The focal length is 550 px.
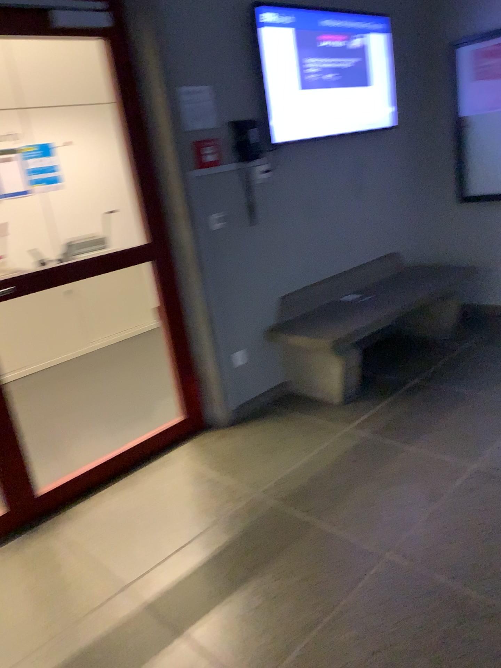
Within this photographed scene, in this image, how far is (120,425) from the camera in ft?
11.3

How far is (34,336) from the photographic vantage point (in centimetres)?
458

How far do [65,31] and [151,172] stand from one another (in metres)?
0.71

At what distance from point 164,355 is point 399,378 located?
1.44 metres

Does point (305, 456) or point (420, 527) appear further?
point (305, 456)

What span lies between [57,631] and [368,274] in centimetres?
291

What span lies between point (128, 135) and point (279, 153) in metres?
0.97

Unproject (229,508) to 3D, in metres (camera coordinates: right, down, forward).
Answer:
(-0.09, 0.79, 2.40)

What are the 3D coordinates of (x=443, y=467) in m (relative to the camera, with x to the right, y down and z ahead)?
(0.86, 0.62, 2.46)

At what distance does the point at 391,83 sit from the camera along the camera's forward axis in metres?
3.79

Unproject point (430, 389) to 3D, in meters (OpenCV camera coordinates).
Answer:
(1.06, 0.36, 3.24)

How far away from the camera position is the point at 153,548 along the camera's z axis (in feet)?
7.29

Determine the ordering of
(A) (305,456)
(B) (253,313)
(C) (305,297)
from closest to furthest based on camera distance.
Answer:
(A) (305,456), (B) (253,313), (C) (305,297)

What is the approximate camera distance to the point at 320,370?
316cm

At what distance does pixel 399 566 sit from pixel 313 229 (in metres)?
2.23

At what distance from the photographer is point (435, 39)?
13.2 feet

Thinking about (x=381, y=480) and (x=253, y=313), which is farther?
(x=253, y=313)

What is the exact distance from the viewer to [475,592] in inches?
70.1

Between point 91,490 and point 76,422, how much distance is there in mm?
917

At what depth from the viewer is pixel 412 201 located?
4.32 metres

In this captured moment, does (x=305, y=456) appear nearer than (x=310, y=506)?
No

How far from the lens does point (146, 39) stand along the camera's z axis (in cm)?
261

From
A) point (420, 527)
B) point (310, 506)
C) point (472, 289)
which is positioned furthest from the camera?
point (472, 289)
